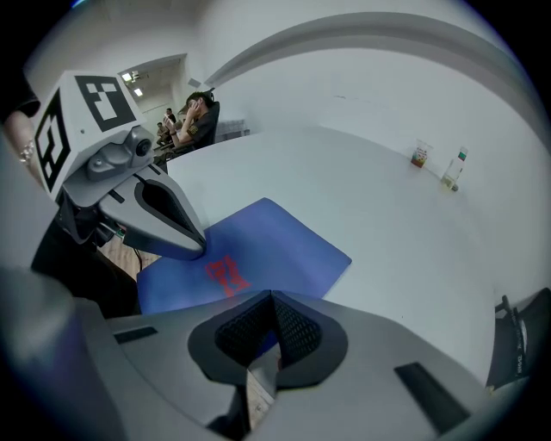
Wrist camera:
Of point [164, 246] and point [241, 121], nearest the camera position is point [164, 246].
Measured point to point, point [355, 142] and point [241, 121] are one hundred forty-two centimetres apart.
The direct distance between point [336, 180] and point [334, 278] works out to twenty centimetres.
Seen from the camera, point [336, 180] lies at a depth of twenty-four centimetres.
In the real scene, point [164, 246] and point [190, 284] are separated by five centimetres, point to point.
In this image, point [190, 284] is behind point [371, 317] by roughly six centimetres.
